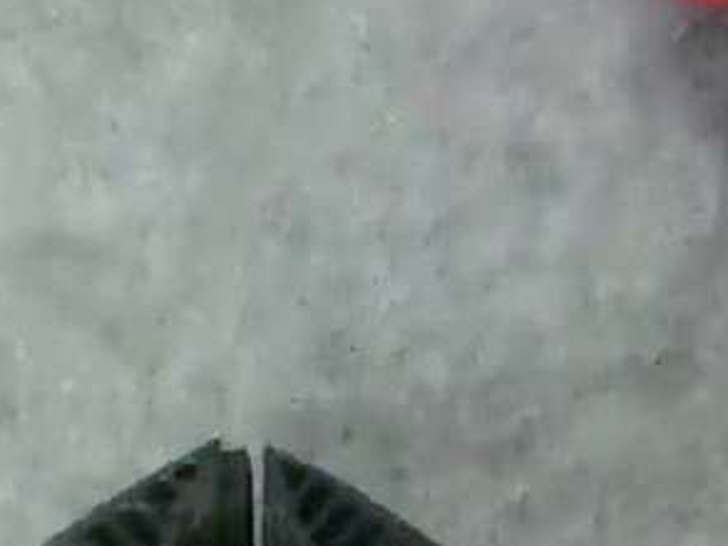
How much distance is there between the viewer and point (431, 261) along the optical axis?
139 millimetres

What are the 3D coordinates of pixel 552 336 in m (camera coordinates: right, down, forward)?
(0.023, 0.008, 0.141)

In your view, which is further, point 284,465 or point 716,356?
point 716,356

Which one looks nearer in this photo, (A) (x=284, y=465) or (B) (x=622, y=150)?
(A) (x=284, y=465)

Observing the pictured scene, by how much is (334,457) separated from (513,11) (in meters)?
0.06

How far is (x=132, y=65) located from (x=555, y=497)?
0.241 feet

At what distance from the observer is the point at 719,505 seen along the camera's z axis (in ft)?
0.46

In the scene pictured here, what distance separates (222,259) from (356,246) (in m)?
0.02

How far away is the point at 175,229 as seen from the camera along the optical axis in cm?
13.5

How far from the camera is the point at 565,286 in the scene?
142 millimetres

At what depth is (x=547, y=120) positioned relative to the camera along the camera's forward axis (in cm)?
14.4

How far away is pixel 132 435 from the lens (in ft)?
0.43

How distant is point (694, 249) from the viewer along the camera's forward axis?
145 millimetres

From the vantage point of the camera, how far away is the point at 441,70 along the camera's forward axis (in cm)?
14.2

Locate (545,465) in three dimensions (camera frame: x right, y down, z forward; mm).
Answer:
(22, 24, 139)

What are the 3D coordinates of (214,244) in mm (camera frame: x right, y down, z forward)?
(-18, -3, 136)

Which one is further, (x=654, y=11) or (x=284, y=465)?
(x=654, y=11)

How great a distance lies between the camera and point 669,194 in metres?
0.14

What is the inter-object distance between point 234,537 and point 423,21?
68 millimetres

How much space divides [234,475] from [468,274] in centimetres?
3.9

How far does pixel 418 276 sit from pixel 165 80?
39 mm
